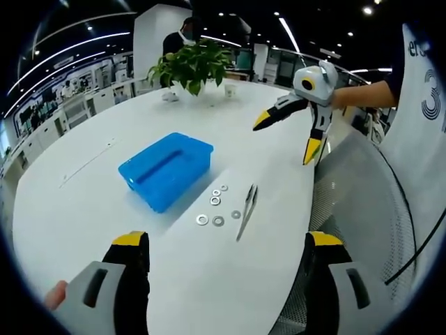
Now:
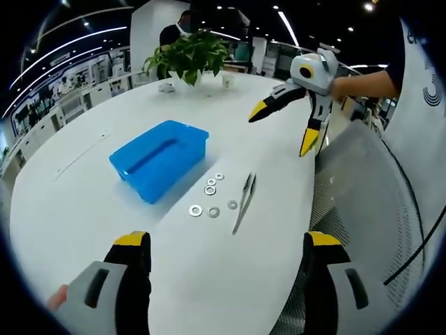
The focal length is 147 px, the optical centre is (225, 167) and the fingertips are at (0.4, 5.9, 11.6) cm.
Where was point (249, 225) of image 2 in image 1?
[252, 233]
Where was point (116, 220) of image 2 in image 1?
[126, 227]
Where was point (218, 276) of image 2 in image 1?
[222, 280]
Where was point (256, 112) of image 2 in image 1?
[260, 122]
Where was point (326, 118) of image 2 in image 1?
[327, 128]
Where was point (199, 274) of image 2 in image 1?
[205, 278]
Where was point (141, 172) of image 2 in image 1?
[149, 183]
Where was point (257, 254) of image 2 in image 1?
[258, 259]
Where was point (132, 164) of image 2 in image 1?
[140, 174]
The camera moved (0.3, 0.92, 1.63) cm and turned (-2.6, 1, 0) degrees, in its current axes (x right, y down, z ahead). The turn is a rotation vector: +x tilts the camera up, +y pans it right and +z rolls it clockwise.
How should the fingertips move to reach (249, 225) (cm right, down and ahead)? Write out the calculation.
In image 1: (252, 233)
Lens distortion: small
Without the rotation = (252, 233) rotated by (2.6, -1, 0) degrees = (249, 225)
Shift in x = 249 - 249 = 0 px, too small to triangulate
Estimated depth ~ 20.2 cm
Right of the camera ~ 3.6 cm
Down from the camera ~ 8.4 cm
Offset = (right, down, depth) - fingertips = (3.6, 8.4, 20.2) - (0.4, 5.9, 11.6) = (3.2, 2.5, 8.6) cm
Would the fingertips close on that exact spot? no
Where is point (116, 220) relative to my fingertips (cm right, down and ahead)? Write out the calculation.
In image 1: (126, 227)
Lens distortion: too large to triangulate
Estimated depth ~ 17.8 cm
Right of the camera ~ -17.5 cm
Down from the camera ~ 8.4 cm
Offset = (right, down, depth) - fingertips = (-17.5, 8.4, 17.8) - (0.4, 5.9, 11.6) = (-17.9, 2.5, 6.2) cm
Would the fingertips close on that exact spot? no
